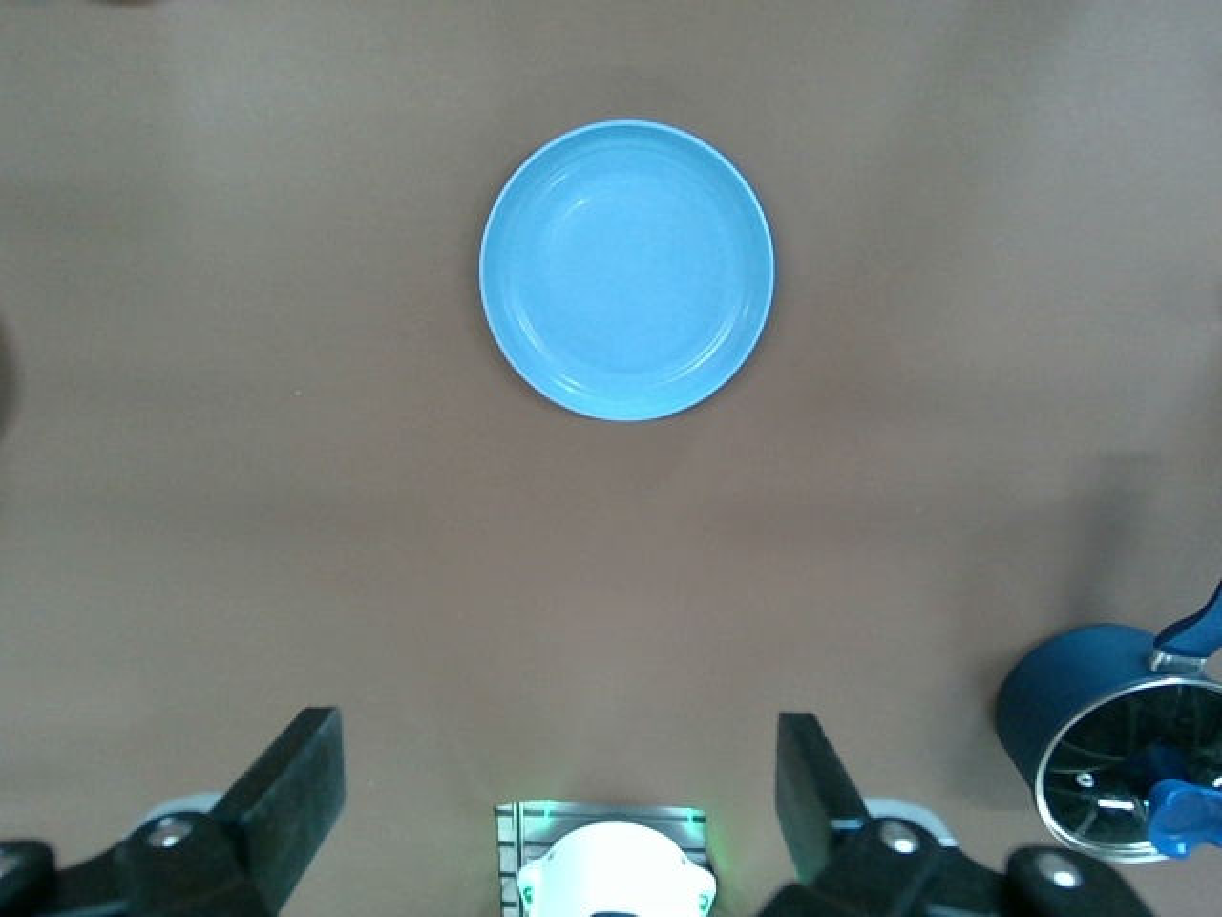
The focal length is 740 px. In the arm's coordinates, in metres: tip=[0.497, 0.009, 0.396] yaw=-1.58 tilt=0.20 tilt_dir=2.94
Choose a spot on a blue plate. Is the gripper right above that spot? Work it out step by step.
Blue plate: pixel (625, 256)
Spot straight below the gripper: (616, 375)
Gap right in the picture ~ 0.006 m
Gap up in the picture ~ 0.083 m
Picture right, in the arm's axes = (cos(yaw), sin(yaw)) = (cos(-1.58), sin(-1.58)) = (-0.009, -1.000)
Picture up, in the arm's axes = (-sin(yaw), cos(yaw)) = (1.000, -0.009)
Move = gap right * picture right + gap up * picture up = 0.006 * (-0.009, -1.000) + 0.083 * (1.000, -0.009) = (0.083, -0.007) m
Target = tip + move = (0.497, 0.009) + (0.083, -0.007) = (0.580, 0.002) m
Length of the move = sqrt(0.083**2 + (-0.007)**2) = 0.083 m
Lined up (within 0.02 m)? 0.083 >= 0.02, so no
